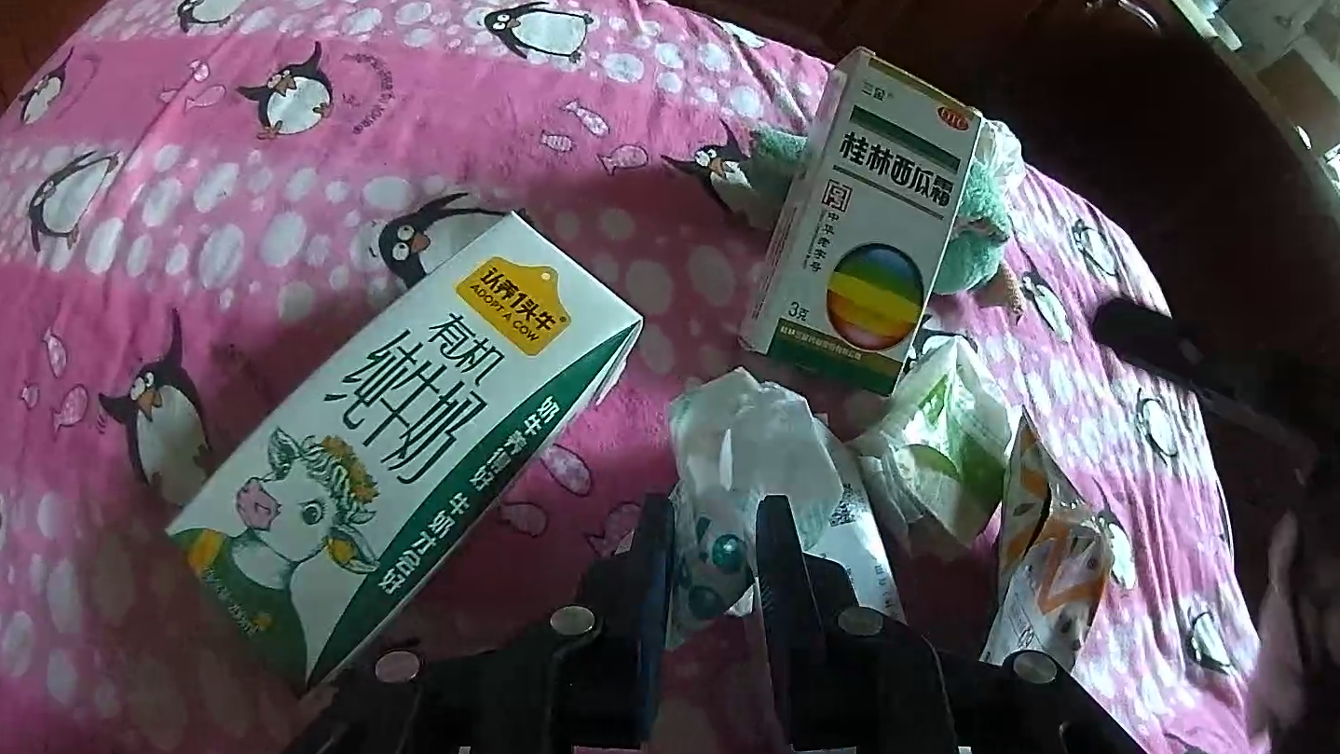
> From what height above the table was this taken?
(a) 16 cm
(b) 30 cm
(a) 16 cm
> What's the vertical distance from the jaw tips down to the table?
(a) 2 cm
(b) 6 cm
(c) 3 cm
(c) 3 cm
